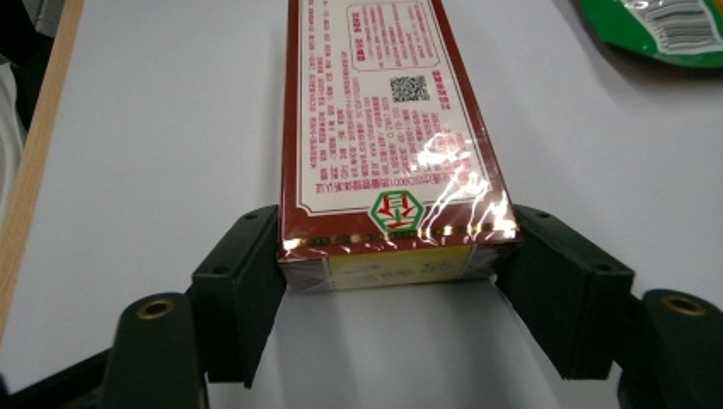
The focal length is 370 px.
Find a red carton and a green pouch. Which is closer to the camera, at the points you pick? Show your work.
Red carton: at (387, 135), depth ≈ 9.0 cm
Green pouch: at (662, 29), depth ≈ 15.4 cm
Compare the depths: 9.0 < 15.4
Answer: red carton
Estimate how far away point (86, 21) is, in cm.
18.3
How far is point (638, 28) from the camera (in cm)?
15.6
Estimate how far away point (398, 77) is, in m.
0.099
